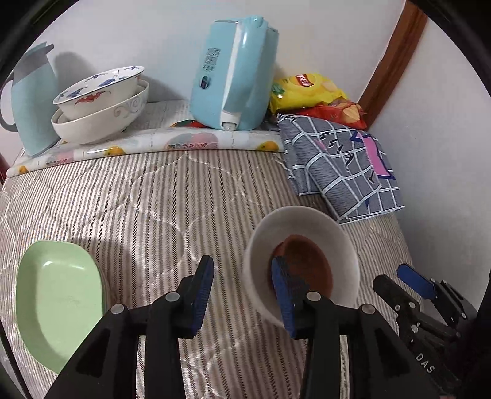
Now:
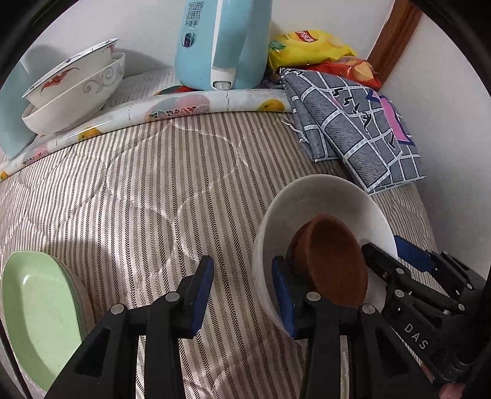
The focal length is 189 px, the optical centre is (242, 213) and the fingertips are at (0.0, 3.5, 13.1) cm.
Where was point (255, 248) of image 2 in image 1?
[245, 259]
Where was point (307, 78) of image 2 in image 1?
[299, 124]
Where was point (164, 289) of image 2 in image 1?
[174, 284]
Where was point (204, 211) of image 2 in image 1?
[209, 228]
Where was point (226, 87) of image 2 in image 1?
[232, 128]
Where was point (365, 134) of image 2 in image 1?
[344, 173]
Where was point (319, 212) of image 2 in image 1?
[294, 233]
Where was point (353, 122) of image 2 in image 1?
[332, 163]
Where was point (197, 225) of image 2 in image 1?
[203, 238]
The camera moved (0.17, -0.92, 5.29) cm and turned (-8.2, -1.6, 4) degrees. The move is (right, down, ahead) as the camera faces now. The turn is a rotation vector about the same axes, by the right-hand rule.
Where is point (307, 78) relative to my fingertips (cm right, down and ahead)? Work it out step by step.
In image 1: (299, 124)
Lens distortion: too large to triangulate
Estimated depth ≈ 18.0 cm
Right of the camera ≈ 8.1 cm
Down from the camera ≈ -16.8 cm
Offset = (right, down, depth) - fingertips = (8.1, -16.8, 18.0) - (0.0, 3.5, 13.1) = (8.1, -20.3, 4.9) cm
Between the fingers? no
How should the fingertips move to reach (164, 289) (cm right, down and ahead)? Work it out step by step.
In image 1: (174, 284)
Lens distortion: noticeable, but triangulation still works here
With the camera's turn undone = (174, 284) rotated by (8.2, 1.6, -4) degrees = (187, 258)
Shift in y = 258 - 289 = -31 px
Pixels from centre = 258 - 213 = 45 px
Depth = (focal length * move down - pixels from centre * move ahead) / shift = (189 * (-0.92) - 45 * 5.29) / (-31) = (-173.88 - 238.05) / (-31) = -411.93 / (-31) = 13.3 cm
Right of the camera ≈ -6.2 cm
Down from the camera ≈ 6.1 cm
Offset = (right, down, depth) - fingertips = (-6.2, 6.1, 13.3) - (0.0, 3.5, 13.1) = (-6.2, 2.6, 0.2) cm
Between the fingers? no
